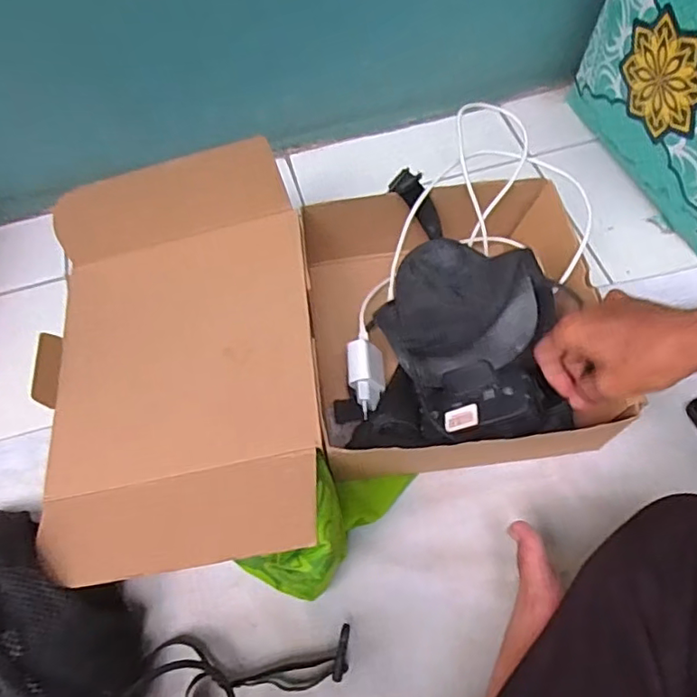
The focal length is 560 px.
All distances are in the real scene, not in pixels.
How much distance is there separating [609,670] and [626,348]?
0.638ft

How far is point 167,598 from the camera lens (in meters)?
0.49

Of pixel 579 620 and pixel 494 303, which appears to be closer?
pixel 579 620

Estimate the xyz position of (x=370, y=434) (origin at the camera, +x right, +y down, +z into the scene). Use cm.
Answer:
(2.0, 7.7, 50.3)

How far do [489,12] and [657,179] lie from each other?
0.29 metres

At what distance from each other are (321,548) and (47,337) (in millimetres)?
350

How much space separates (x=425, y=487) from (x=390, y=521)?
0.05 meters

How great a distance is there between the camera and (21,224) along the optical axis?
0.74 m

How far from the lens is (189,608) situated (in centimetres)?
49.1

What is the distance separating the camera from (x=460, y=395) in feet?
1.65

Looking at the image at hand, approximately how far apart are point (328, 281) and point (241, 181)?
159 millimetres

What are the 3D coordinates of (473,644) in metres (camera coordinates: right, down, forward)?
(0.103, 0.244, 0.467)

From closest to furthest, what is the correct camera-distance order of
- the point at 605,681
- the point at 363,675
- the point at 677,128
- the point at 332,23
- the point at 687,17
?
the point at 605,681 < the point at 363,675 < the point at 687,17 < the point at 677,128 < the point at 332,23

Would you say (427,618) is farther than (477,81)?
No

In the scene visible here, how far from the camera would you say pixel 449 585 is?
0.49m

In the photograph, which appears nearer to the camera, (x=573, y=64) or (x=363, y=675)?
(x=363, y=675)

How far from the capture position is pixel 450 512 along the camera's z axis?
51.5cm

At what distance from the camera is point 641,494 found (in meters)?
0.52

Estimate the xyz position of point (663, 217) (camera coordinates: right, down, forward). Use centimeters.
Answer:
(37.1, -15.5, 66.5)

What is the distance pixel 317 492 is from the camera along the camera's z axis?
421 millimetres

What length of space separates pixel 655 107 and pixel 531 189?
16.2 cm

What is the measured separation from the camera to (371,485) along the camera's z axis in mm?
529

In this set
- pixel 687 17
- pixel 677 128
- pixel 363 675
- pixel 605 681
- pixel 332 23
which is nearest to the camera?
pixel 605 681
